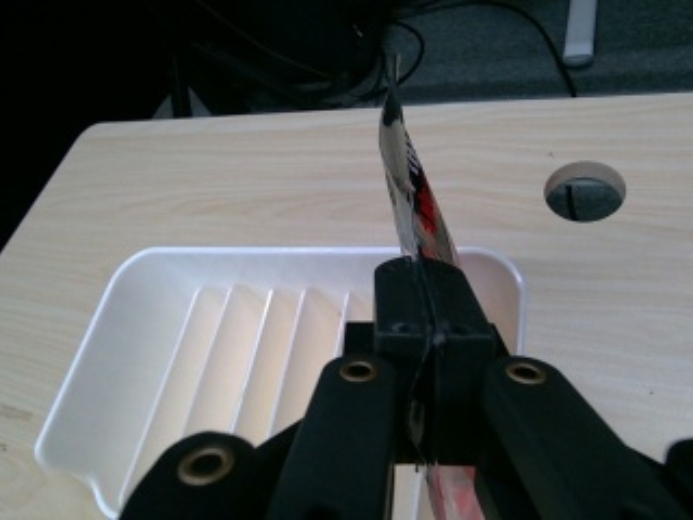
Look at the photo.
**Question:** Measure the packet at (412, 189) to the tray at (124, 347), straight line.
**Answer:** Around 23.2 cm.

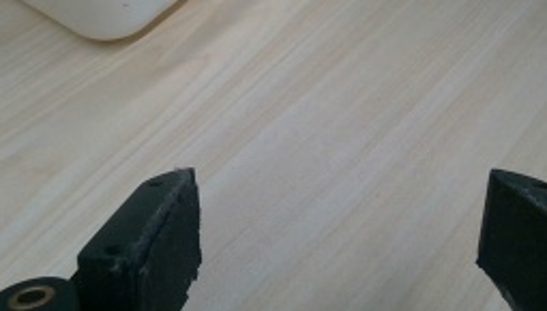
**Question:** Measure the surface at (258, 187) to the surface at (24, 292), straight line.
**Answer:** Around 11.1 cm.

